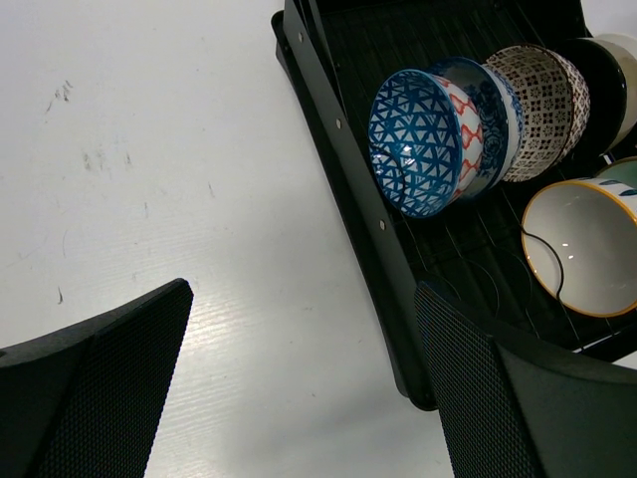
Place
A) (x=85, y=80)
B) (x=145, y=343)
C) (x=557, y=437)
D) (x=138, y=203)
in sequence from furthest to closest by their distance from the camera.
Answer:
(x=85, y=80)
(x=138, y=203)
(x=145, y=343)
(x=557, y=437)

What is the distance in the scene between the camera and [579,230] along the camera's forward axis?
1.088 ft

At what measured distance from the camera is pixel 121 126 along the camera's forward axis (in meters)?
0.40

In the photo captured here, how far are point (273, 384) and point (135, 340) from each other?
26.1 centimetres

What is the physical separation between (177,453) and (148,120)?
1.047 feet

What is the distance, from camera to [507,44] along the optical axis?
45.2 centimetres

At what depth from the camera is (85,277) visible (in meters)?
0.35

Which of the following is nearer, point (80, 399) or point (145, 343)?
point (80, 399)

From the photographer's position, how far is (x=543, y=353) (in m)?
0.08

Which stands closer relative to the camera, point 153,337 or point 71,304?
point 153,337

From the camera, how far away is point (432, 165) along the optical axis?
13.22 inches

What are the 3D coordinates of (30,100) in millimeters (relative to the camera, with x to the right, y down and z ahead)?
(-293, -145, 394)

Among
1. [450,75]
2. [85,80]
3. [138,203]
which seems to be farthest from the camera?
[85,80]

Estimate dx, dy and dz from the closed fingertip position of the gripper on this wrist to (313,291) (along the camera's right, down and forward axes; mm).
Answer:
(2, 30, 226)

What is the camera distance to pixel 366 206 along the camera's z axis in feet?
1.07

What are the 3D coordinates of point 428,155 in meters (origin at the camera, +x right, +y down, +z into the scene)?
(0.098, -0.075, 0.342)

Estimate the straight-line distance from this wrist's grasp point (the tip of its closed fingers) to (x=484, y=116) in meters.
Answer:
0.22

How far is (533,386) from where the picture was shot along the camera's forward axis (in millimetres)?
68

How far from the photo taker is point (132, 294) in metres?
0.35

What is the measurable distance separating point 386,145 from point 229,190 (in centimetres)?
16.1

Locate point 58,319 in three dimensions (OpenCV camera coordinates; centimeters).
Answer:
(-22.8, 6.8, 34.0)

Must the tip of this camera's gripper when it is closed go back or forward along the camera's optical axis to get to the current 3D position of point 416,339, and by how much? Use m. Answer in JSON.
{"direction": "forward", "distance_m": 0.159}

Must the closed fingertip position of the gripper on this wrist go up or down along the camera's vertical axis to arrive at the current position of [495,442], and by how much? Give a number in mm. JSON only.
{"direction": "down", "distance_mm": 26}

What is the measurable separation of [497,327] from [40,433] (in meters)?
0.10

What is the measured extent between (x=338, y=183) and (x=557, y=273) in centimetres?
21.3

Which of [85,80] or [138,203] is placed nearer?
[138,203]

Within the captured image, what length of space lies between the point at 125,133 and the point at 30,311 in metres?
0.19
